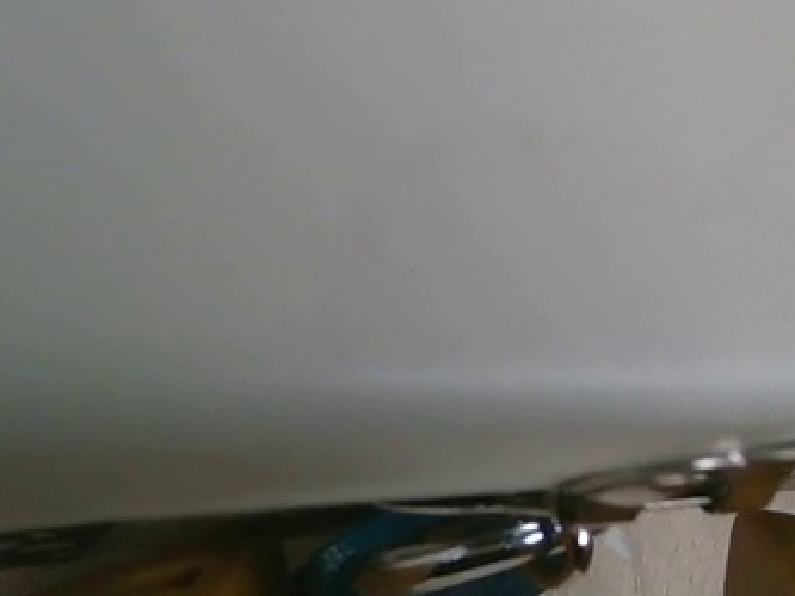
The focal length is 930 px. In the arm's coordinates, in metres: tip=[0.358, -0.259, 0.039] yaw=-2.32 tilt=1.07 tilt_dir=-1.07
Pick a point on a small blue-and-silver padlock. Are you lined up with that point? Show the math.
Small blue-and-silver padlock: pixel (430, 568)
Going straight down, the gripper lands at: (499, 557)
Error right in the image: about -0.009 m
Error up in the image: about -0.003 m
Image right, in the arm's axes = (cos(yaw), sin(yaw)) = (cos(-2.32), sin(-2.32)) = (-0.681, -0.732)
Image up, in the arm's axes = (-sin(yaw), cos(yaw)) = (0.732, -0.681)
Move = error right * image right + error up * image up = -0.009 * (-0.681, -0.732) + (-0.003) * (0.732, -0.681) = (0.004, 0.009) m
New position = tip + move = (0.358, -0.259) + (0.004, 0.009) = (0.362, -0.250) m
Distance to move = sqrt(0.004^2 + 0.009^2) = 0.010 m
Lined up (within 0.02 m)? 0.010 < 0.02, so yes
